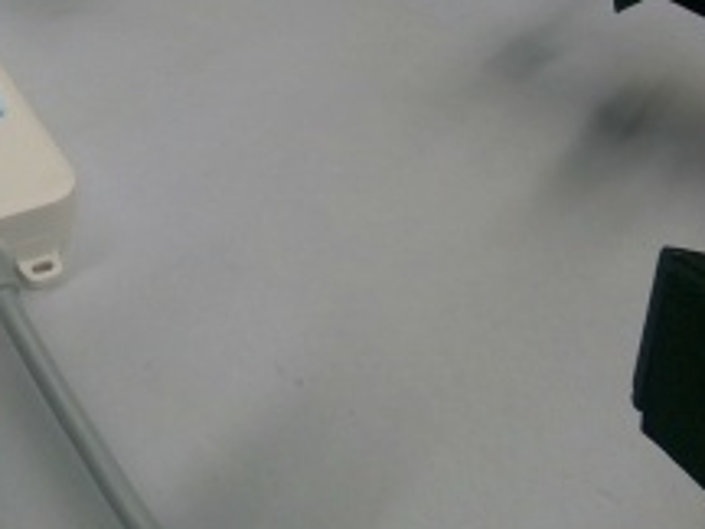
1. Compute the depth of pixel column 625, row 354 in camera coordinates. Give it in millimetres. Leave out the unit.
290
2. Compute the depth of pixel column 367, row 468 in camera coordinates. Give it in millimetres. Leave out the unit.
217
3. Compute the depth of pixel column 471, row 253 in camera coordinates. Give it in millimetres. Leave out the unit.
298
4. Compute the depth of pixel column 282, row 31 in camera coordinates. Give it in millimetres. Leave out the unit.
360
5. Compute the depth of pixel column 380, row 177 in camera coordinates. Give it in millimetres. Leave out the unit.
309
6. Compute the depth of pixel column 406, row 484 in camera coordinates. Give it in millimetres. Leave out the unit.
218
